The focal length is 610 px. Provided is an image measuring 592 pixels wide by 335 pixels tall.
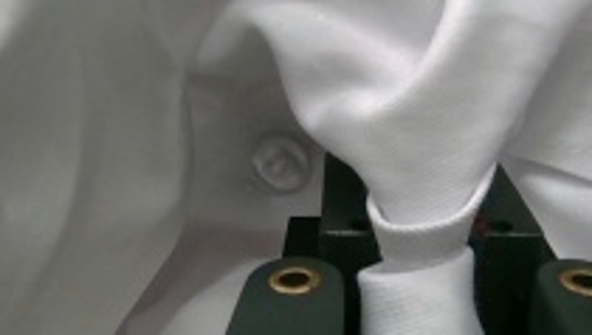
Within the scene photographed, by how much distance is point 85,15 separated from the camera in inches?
3.70

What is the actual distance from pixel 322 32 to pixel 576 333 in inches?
2.04

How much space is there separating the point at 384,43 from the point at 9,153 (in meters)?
0.058

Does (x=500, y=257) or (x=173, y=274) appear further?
(x=173, y=274)

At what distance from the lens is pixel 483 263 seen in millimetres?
76

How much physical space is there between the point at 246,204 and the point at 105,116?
0.093 feet

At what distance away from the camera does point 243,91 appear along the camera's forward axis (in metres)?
0.101

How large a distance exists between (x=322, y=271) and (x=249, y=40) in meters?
0.040

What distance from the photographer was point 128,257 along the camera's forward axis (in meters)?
0.105

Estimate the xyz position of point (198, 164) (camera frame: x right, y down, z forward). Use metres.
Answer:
(-0.017, -0.001, 0.109)

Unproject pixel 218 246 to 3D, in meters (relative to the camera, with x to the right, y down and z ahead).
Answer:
(-0.014, 0.014, 0.111)

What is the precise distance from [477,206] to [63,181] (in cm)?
6.3

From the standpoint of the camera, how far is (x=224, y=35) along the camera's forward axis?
9.6 centimetres

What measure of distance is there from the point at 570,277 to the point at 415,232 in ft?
0.063

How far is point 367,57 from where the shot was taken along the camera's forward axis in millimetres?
86

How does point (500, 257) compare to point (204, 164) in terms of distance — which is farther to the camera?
point (204, 164)

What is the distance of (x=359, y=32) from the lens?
0.287 feet

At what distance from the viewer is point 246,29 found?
0.093 metres

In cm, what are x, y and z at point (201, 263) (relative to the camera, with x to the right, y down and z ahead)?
(-1.7, 1.7, 11.1)

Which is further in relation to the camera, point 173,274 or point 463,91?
point 173,274

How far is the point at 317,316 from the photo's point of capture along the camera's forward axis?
0.065 meters
